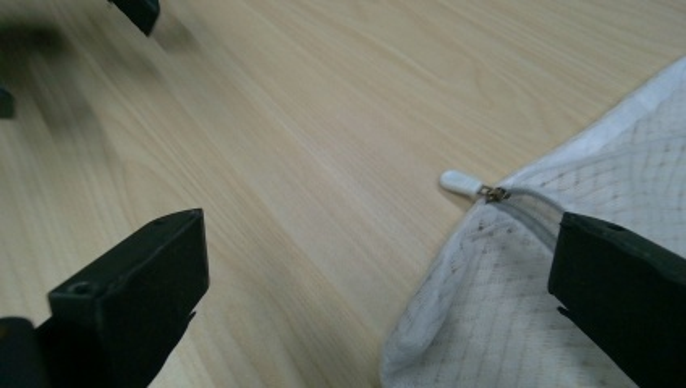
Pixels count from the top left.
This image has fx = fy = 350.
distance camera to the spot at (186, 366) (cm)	12.1
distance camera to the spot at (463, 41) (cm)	21.7
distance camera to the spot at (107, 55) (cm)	21.5
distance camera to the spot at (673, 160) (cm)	16.0
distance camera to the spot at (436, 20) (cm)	22.9
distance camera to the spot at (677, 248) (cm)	13.8
